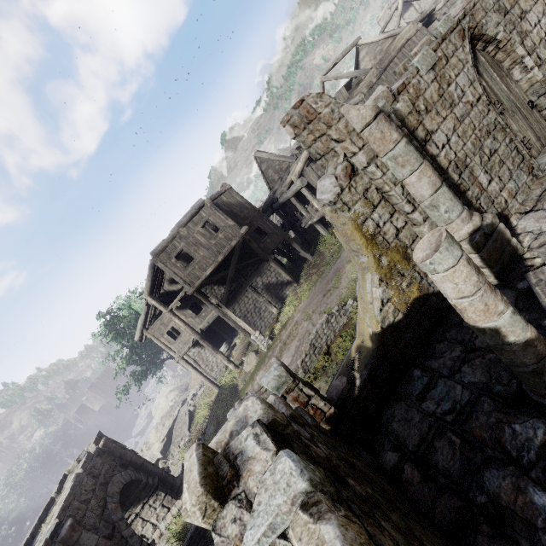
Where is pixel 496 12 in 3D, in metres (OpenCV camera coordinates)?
(5.84, -6.82, 7.14)

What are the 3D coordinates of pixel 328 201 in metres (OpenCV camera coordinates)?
(1.18, -1.53, 5.86)

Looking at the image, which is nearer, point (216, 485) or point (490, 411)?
point (216, 485)

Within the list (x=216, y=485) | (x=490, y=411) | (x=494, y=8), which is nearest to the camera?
(x=216, y=485)

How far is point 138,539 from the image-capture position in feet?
34.6

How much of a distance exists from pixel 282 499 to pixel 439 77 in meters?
8.73

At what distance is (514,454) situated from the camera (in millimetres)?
4059

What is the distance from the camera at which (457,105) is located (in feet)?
21.9

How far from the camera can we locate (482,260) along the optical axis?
5.99m

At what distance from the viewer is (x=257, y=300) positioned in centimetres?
1923

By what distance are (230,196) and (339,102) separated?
1442 centimetres

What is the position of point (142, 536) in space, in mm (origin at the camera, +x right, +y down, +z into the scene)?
(-6592, 13248, 13742)

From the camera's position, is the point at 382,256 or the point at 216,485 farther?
the point at 382,256

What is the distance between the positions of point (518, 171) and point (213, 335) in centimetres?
2388

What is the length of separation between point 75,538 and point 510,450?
41.3 feet

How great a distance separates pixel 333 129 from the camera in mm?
5406

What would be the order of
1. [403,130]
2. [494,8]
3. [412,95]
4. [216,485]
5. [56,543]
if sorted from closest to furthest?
[216,485], [403,130], [412,95], [494,8], [56,543]

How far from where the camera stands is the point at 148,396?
77.4 meters

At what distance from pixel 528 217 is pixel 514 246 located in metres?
1.41

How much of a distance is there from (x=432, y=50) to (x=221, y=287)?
50.9ft

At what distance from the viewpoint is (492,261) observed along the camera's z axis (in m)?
5.96

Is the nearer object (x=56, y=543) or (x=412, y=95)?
(x=412, y=95)

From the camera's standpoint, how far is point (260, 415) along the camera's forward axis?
2438mm
